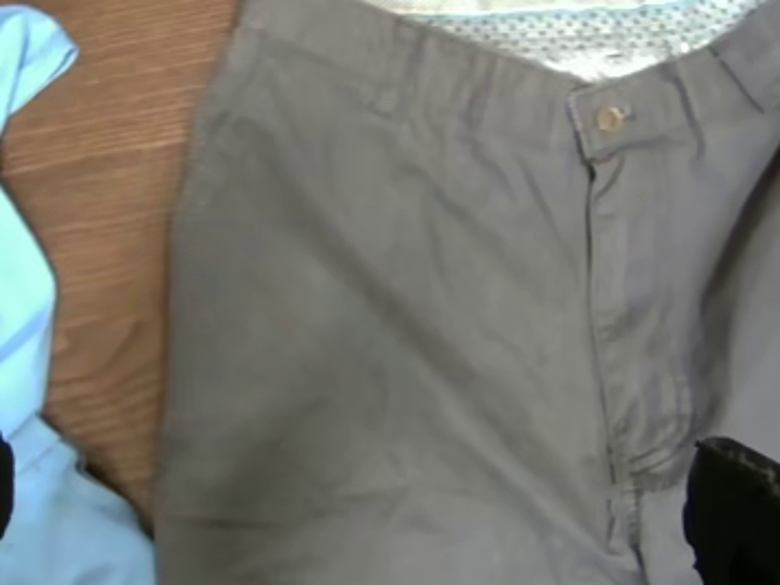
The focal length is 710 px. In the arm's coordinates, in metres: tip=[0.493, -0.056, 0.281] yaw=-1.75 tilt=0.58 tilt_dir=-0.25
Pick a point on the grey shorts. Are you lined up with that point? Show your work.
Grey shorts: at (601, 220)
Spot straight below the gripper: (326, 339)
Gap right in the picture ≈ 0.150 m
Gap up in the picture ≈ 0.066 m
Picture right, in the arm's axes = (cos(yaw), sin(yaw)) = (cos(-1.75), sin(-1.75)) = (-0.178, -0.984)
Picture up, in the arm's axes = (-sin(yaw), cos(yaw)) = (0.984, -0.178)
Move = gap right × picture right + gap up × picture up = 0.150 × (-0.178, -0.984) + 0.066 × (0.984, -0.178) = (0.038, -0.159) m
New position = tip + move = (0.493, -0.056) + (0.038, -0.159) = (0.531, -0.215) m
Length of the move = √(0.038² + (-0.159)²) = 0.163 m
Lined up (within 0.02 m)? 0.163 ≥ 0.02, so no
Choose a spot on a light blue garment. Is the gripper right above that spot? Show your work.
Light blue garment: at (75, 548)
Spot straight below the gripper: (326, 339)
Gap right in the picture ≈ -0.125 m
Gap up in the picture ≈ -0.106 m
Picture right, in the arm's axes = (cos(yaw), sin(yaw)) = (cos(-1.75), sin(-1.75)) = (-0.178, -0.984)
Picture up, in the arm's axes = (-sin(yaw), cos(yaw)) = (0.984, -0.178)
Move = gap right × picture right + gap up × picture up = -0.125 × (-0.178, -0.984) + (-0.106) × (0.984, -0.178) = (-0.082, 0.142) m
New position = tip + move = (0.493, -0.056) + (-0.082, 0.142) = (0.411, 0.086) m
Length of the move = √((-0.082)² + 0.142²) = 0.164 m
Lined up (within 0.02 m)? 0.164 ≥ 0.02, so no
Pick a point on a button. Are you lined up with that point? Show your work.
Button: at (610, 115)
Spot straight below the gripper: (326, 339)
Gap right in the picture ≈ 0.155 m
Gap up in the picture ≈ 0.125 m
Picture right, in the arm's axes = (cos(yaw), sin(yaw)) = (cos(-1.75), sin(-1.75)) = (-0.178, -0.984)
Picture up, in the arm's axes = (-sin(yaw), cos(yaw)) = (0.984, -0.178)
Move = gap right × picture right + gap up × picture up = 0.155 × (-0.178, -0.984) + 0.125 × (0.984, -0.178) = (0.095, -0.175) m
New position = tip + move = (0.493, -0.056) + (0.095, -0.175) = (0.588, -0.231) m
Length of the move = √(0.095² + (-0.175)²) = 0.199 m
Lined up (within 0.02 m)? 0.199 ≥ 0.02, so no
